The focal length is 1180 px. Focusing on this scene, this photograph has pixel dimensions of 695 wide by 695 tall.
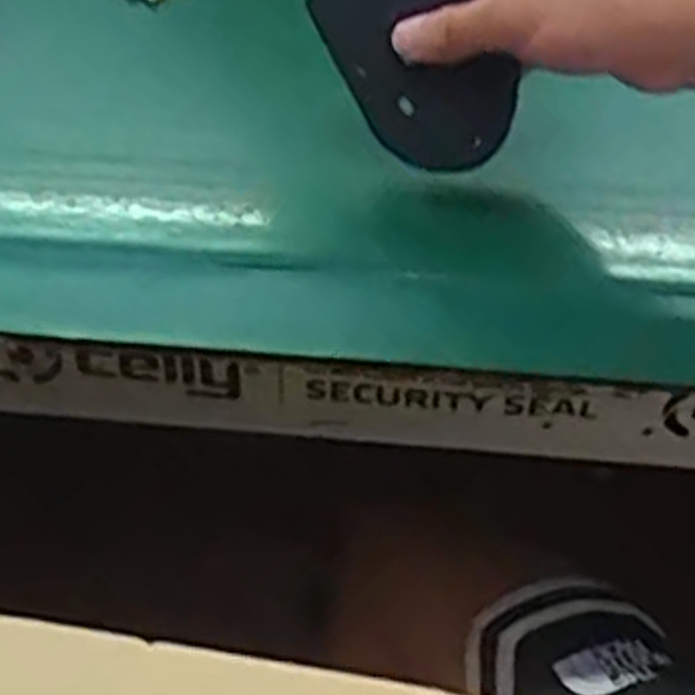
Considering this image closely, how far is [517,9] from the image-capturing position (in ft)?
1.639

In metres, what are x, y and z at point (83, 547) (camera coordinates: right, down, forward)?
(-0.184, 0.139, 0.799)

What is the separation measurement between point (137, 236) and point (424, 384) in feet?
0.488

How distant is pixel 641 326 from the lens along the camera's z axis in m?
0.508

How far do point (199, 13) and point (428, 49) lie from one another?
19.6 centimetres

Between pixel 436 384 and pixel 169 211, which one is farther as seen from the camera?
pixel 169 211

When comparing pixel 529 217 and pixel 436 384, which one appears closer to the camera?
pixel 436 384

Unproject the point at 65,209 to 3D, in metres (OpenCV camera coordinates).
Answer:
(-0.130, -0.062, 0.547)

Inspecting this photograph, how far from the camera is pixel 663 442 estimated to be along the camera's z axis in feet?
1.631

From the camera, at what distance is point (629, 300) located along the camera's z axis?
522mm

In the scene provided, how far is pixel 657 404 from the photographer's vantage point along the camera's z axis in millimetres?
487

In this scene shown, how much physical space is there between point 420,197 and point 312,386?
4.65 inches

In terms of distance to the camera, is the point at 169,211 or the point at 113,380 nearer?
the point at 113,380

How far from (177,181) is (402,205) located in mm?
106

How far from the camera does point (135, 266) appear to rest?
1.700 ft

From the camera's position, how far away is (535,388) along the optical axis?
485 millimetres

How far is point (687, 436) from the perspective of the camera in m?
0.494

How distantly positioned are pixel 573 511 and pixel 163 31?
38.4 cm

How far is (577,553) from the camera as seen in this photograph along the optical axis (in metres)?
0.764

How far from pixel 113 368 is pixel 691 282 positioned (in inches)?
9.90

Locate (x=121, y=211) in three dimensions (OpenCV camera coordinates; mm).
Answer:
(-104, -61, 546)
